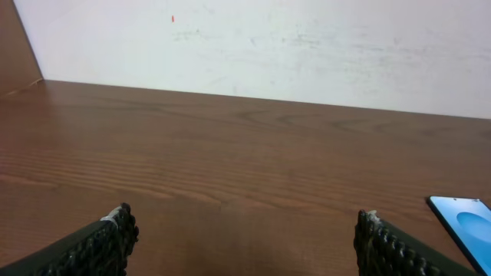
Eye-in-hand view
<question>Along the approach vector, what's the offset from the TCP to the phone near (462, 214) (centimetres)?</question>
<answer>17.4</answer>
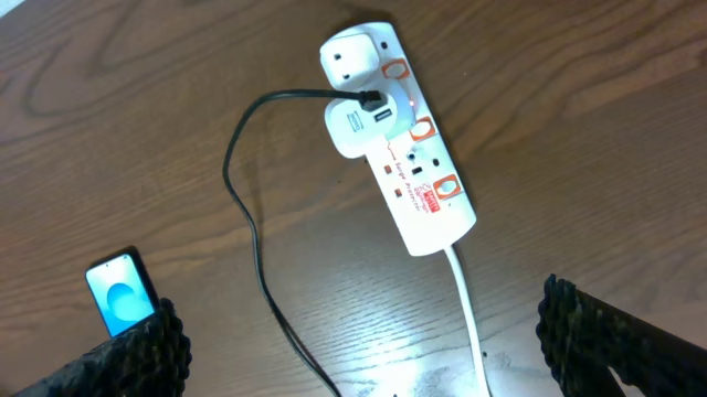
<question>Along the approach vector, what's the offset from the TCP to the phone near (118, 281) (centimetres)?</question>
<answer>25.4</answer>
